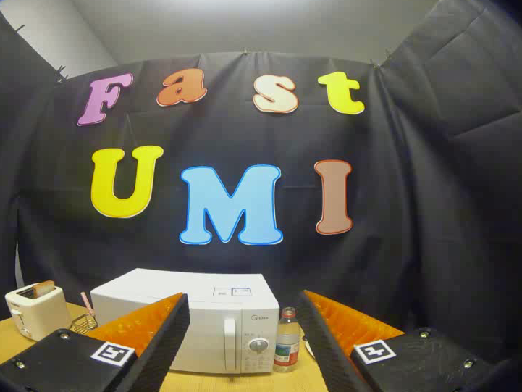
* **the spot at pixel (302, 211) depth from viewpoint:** 80 cm
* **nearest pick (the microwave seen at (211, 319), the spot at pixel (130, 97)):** the microwave seen at (211, 319)
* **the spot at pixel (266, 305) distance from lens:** 40 cm
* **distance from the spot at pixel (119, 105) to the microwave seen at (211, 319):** 101 cm
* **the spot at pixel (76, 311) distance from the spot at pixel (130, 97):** 104 cm
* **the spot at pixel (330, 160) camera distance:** 84 cm
